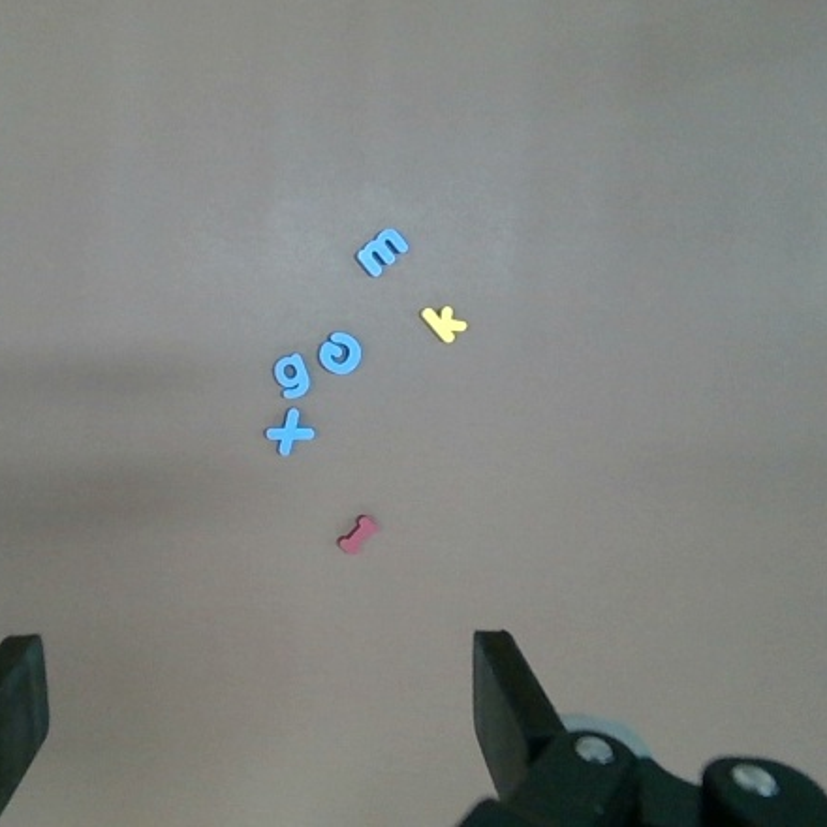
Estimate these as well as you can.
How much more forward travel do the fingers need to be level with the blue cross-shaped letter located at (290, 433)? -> 0.406 meters
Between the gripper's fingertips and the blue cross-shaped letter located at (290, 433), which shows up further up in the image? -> the blue cross-shaped letter located at (290, 433)
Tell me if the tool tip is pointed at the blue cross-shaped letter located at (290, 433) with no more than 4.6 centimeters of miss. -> yes
